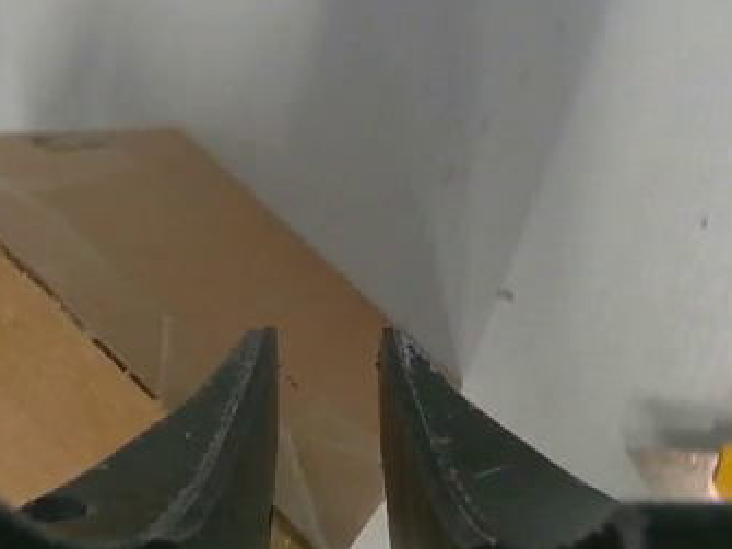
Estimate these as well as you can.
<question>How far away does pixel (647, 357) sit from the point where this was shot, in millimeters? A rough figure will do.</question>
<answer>214</answer>
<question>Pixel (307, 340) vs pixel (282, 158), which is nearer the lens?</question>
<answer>pixel (307, 340)</answer>
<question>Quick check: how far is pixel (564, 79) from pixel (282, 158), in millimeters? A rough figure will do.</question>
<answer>79</answer>
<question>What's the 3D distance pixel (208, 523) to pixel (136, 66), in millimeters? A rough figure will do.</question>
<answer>203</answer>
